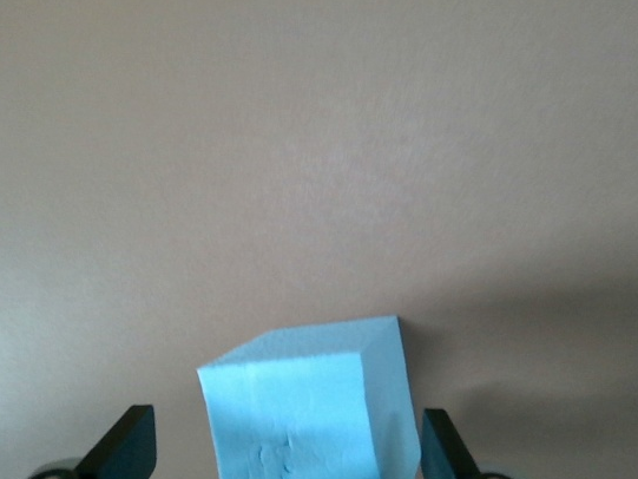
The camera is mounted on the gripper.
Operator: Is the small sky-blue matte foam-looking cube less than 0.07 metres from the gripper's fingertips?
Robot: yep
